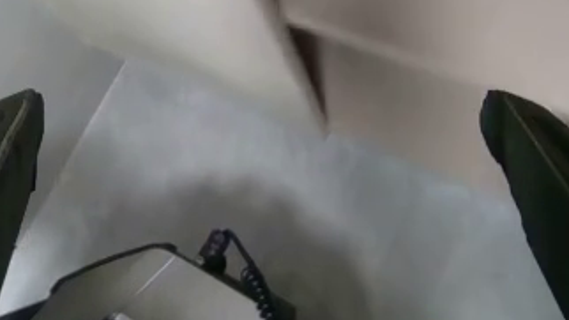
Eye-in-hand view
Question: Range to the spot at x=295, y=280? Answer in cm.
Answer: The camera is 83.0 cm from the spot at x=295, y=280.

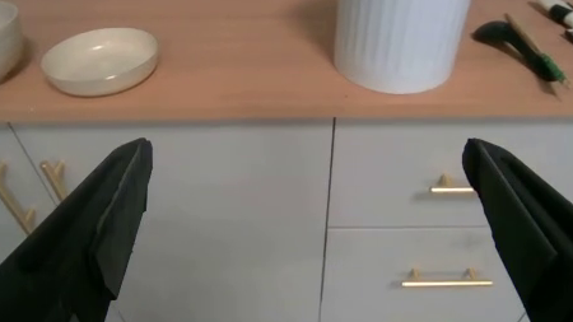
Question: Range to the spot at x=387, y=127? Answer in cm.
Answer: The camera is 47.6 cm from the spot at x=387, y=127.

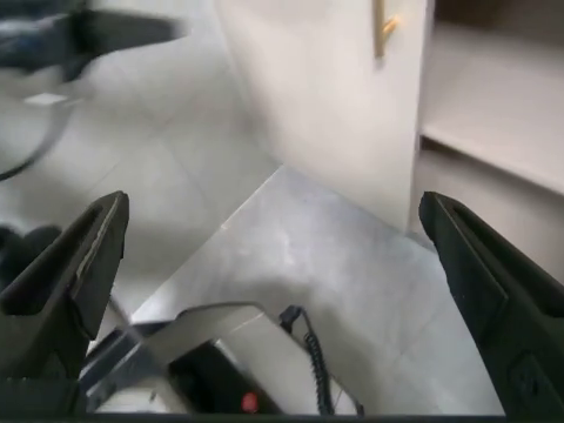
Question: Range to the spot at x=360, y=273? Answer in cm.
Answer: The camera is 89.2 cm from the spot at x=360, y=273.

